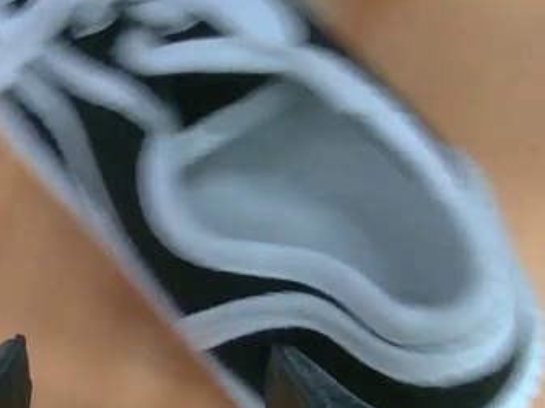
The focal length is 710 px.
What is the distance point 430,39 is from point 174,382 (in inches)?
5.04

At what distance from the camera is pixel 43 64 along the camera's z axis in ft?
0.52

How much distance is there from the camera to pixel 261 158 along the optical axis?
146mm

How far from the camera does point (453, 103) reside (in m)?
0.22

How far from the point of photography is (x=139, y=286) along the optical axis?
0.692 ft

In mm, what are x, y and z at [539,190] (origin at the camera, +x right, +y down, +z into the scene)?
(73, -3, 211)

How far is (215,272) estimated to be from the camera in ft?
0.47

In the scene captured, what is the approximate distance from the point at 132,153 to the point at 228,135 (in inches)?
0.83

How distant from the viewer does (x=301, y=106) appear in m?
0.14

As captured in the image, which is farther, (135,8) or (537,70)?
(537,70)

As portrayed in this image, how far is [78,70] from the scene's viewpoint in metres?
0.16

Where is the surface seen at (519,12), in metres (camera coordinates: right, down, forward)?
(0.071, -0.055, 0.227)

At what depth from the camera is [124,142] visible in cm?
15.1

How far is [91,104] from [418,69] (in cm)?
11.0

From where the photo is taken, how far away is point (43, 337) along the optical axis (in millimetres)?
209

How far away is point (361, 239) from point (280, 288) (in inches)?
0.72

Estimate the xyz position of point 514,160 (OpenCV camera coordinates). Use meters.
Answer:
(0.067, -0.012, 0.214)

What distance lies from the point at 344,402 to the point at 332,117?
5.6 centimetres

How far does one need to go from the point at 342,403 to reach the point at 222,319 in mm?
39
